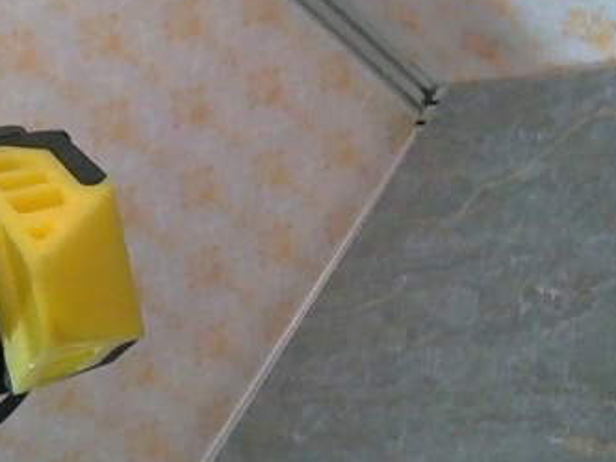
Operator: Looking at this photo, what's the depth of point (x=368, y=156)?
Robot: ~92.6 cm.
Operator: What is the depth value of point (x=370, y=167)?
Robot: ~92.9 cm.
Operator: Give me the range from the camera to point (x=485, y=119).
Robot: ~76.3 cm.
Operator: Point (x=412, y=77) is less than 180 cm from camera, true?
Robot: Yes.
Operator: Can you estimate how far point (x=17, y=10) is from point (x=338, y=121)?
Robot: ~39.2 cm.
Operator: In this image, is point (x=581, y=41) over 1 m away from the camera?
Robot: No.
